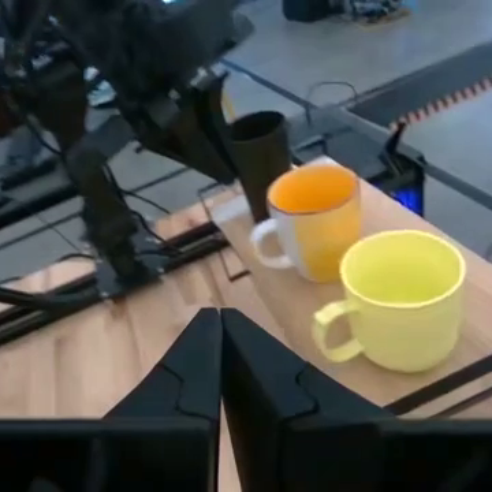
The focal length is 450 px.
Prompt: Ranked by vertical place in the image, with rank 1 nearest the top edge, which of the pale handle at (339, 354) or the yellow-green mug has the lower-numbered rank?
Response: the yellow-green mug

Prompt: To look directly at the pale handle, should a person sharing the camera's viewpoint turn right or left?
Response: right

